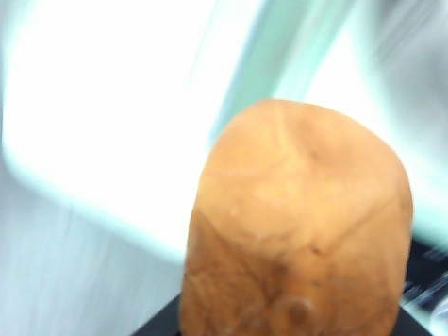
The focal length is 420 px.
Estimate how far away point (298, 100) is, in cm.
24.8
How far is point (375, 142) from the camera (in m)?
0.088
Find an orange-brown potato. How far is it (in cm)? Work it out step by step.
Location: (302, 216)
Endpoints: (187, 253), (403, 278)
Apparent size = sqrt((403 - 187)**2 + (278 - 253)**2) = 217 px
Actual size ~ 4.2 cm
Distance = focal length * actual size / apparent size = 420 * 4.2 / 217 = 8.1 cm
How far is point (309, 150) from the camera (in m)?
0.083
